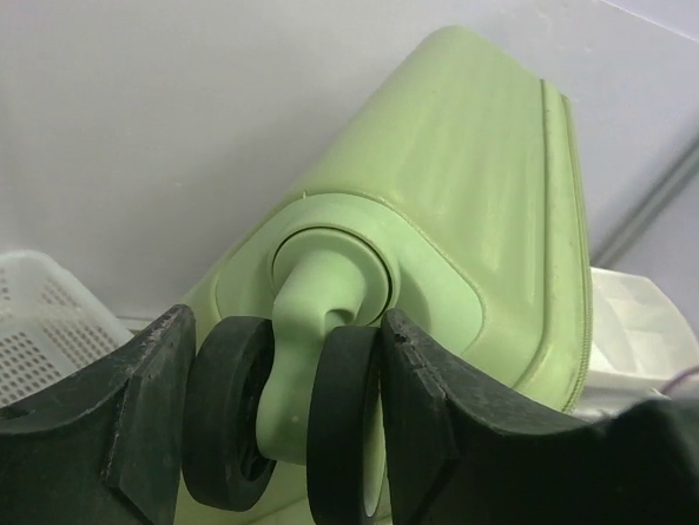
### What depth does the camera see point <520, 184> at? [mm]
245 mm

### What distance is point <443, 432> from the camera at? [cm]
8.3 cm

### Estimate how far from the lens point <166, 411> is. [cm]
10.9 cm

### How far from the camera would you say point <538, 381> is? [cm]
16.8 cm

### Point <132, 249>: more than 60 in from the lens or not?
no

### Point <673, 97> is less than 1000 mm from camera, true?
yes

